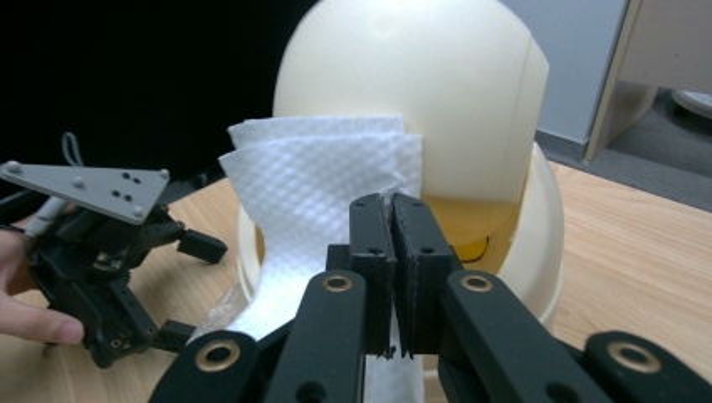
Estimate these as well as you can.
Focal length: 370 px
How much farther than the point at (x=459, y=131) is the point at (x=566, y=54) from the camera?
117.8 cm
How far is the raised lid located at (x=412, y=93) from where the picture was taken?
11.0 cm
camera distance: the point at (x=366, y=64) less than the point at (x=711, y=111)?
yes
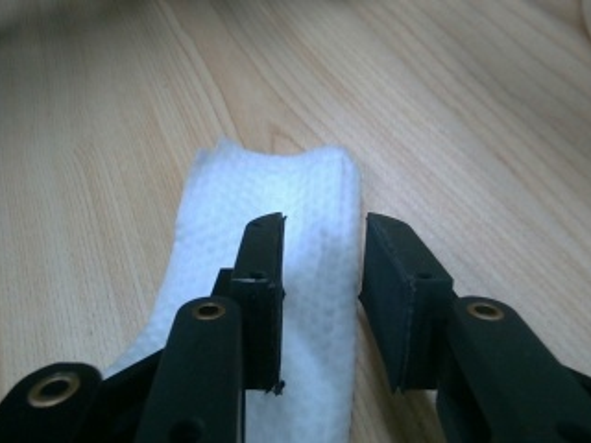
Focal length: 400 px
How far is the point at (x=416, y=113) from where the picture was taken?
14.5 cm
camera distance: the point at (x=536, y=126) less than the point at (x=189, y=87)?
yes
